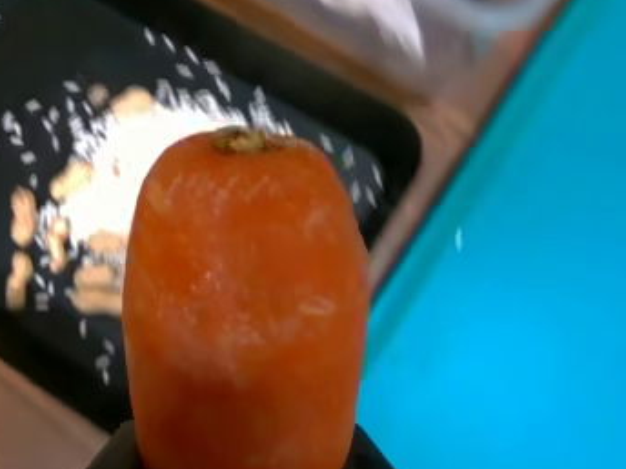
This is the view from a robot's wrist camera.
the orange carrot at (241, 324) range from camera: 0.07 meters
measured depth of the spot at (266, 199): 0.07 meters
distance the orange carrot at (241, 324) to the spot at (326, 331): 0.01 meters
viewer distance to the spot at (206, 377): 0.07 meters
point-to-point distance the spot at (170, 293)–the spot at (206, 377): 0.01 meters
